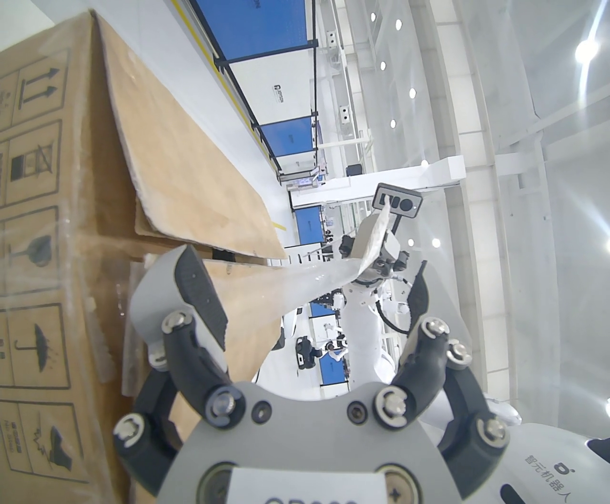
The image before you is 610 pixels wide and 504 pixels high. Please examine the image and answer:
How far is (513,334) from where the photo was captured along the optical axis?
472.2cm

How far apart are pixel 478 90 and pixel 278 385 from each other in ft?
21.436

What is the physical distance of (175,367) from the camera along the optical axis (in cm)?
6.8

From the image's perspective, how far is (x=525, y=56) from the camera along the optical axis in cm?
330.1

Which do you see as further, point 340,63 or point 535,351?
point 340,63

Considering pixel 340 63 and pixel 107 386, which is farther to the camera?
pixel 340 63

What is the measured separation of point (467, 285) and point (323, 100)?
568.1 centimetres

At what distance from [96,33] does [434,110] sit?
21.096 ft

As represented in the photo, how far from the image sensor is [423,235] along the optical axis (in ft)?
19.729

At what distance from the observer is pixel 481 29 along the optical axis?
390.0 cm

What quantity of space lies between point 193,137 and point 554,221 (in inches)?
213.53

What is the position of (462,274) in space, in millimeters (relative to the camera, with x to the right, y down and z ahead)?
(3500, 525, 5240)

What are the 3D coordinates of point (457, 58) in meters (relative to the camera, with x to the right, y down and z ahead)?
(2.969, -3.953, 4.345)

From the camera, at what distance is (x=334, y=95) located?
5707 millimetres

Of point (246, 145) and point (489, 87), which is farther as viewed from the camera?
point (489, 87)

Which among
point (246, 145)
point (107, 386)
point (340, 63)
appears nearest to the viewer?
point (107, 386)

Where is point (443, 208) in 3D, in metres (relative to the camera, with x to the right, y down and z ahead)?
(3.135, -1.020, 5.360)

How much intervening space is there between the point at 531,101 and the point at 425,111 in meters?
2.066

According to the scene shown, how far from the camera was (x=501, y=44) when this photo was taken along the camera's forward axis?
11.939 ft

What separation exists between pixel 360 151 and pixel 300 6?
4.694 m

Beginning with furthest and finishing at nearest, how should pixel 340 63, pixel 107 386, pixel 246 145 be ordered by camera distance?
pixel 340 63, pixel 246 145, pixel 107 386

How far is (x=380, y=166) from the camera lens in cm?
622.0

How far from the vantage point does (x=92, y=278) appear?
0.289ft
